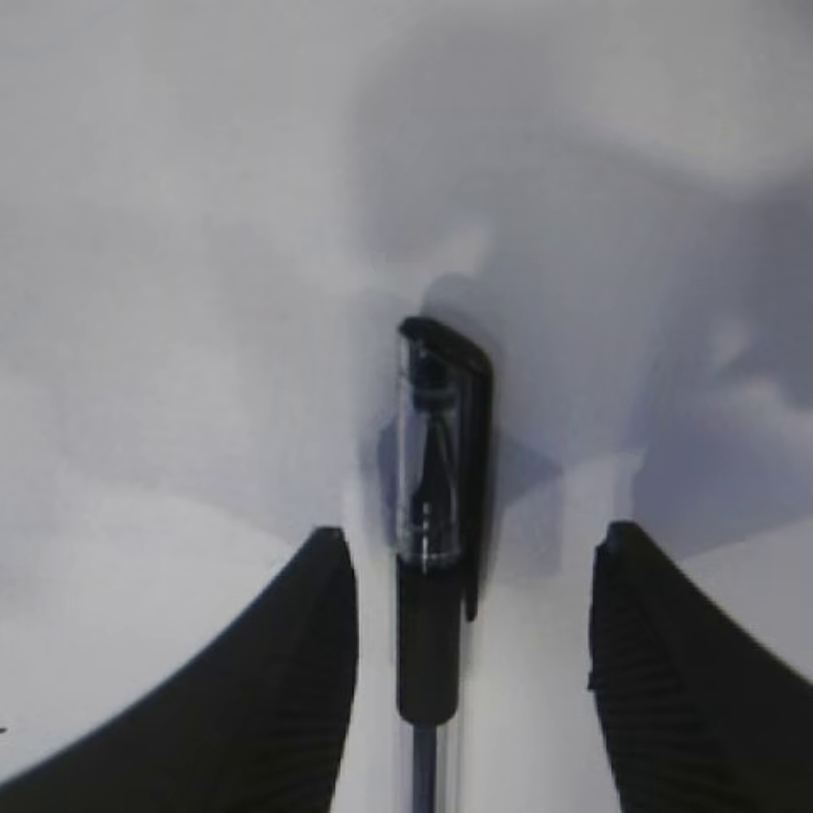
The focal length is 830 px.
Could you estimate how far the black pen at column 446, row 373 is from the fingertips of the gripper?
0.027 meters
